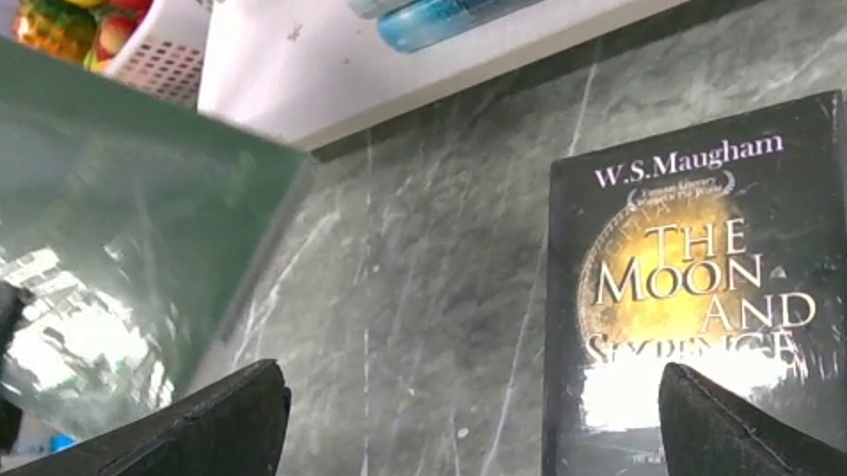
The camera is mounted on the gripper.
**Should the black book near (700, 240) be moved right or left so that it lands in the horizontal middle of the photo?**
Left

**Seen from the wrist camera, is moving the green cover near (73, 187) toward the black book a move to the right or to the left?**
Right

